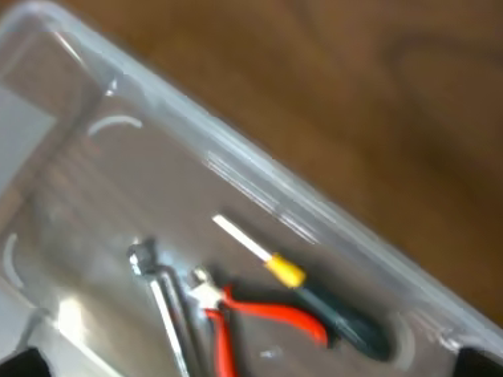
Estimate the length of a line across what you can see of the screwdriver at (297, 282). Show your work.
Actual span ≈ 14.9 cm
Endpoints: (212, 217), (390, 354)
Span in pixels = sqrt((390 - 212)^2 + (354 - 217)^2) = 225 px
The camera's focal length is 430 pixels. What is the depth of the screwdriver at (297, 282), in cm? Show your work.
Distance = focal length * actual span / span in pixels = 430 * 14.9 / 225 = 28.5 cm
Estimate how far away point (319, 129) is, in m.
0.296
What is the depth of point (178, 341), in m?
0.298
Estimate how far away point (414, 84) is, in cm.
29.3
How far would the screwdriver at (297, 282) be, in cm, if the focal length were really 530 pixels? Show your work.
Distance = focal length * actual span / span in pixels = 530 * 14.9 / 225 = 35.1 cm
